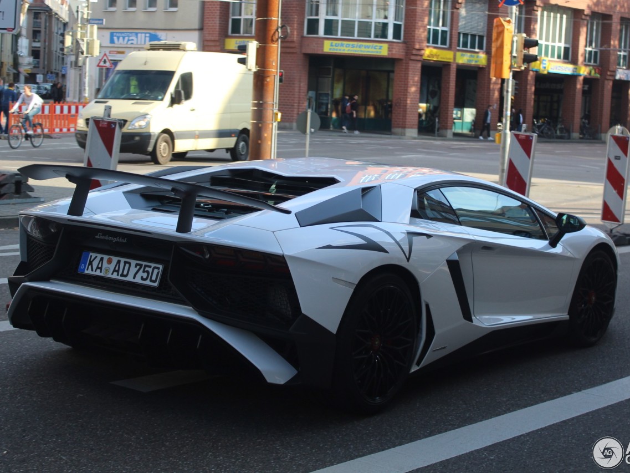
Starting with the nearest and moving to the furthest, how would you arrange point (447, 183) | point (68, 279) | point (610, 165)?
point (68, 279)
point (447, 183)
point (610, 165)

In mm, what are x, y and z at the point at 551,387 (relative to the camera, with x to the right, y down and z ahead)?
(1393, 887, 5294)

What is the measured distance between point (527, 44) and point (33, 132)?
13525 mm

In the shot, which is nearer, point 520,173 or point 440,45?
point 520,173

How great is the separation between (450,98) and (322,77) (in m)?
7.28

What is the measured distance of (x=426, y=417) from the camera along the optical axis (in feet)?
15.1

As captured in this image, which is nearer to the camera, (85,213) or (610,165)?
(85,213)

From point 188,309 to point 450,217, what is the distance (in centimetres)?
177

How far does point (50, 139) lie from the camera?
2885 cm

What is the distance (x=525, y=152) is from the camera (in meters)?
12.4

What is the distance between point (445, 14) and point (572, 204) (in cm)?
3436

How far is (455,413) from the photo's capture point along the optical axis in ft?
15.4

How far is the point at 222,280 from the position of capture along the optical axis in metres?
4.12

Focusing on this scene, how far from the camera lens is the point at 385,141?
41.2 m

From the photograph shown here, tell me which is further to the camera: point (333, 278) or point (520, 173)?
point (520, 173)

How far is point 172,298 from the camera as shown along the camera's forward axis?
4.18 meters

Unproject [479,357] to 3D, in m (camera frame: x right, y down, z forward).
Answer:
(1.09, 0.81, 6.00)

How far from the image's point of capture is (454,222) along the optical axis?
5164 mm

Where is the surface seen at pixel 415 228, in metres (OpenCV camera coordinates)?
(0.53, -0.04, 4.76)

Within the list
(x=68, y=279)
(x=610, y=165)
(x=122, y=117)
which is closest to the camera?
(x=68, y=279)

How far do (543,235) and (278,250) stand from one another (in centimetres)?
249

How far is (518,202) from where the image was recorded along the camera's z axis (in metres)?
5.88

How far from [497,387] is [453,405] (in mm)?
517
